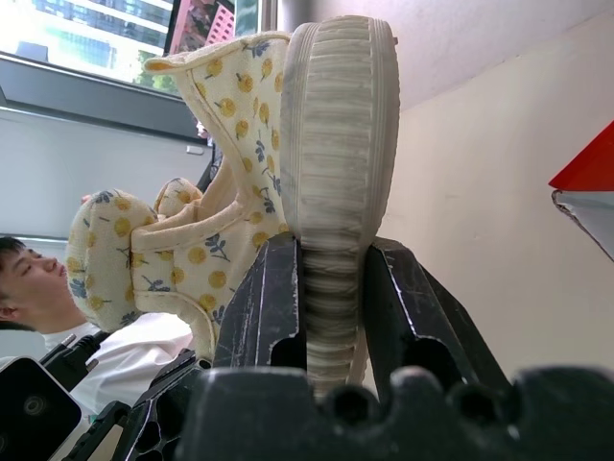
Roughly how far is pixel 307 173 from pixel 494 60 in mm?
208

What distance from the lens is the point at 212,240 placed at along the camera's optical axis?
0.141m

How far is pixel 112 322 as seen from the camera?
0.499 ft

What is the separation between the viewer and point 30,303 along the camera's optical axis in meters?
0.879

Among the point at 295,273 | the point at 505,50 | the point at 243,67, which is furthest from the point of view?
the point at 505,50

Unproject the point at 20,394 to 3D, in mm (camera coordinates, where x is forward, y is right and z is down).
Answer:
(159, -120, 70)

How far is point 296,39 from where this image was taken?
0.089 metres

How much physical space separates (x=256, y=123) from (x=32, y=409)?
6.13 inches

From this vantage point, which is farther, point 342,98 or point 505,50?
point 505,50

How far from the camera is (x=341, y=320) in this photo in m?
0.089

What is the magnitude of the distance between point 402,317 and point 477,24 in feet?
0.819

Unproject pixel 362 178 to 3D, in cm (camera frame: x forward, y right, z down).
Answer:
(8.2, 1.3, -1.1)

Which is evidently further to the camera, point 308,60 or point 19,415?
point 19,415

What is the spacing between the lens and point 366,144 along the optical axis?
0.082 m

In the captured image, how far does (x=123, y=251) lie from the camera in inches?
5.72

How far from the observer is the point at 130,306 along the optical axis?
151 millimetres

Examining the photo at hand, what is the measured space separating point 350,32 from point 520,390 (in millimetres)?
79

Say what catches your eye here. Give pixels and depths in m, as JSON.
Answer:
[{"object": "ribbed sole", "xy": [339, 124], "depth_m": 0.082}]
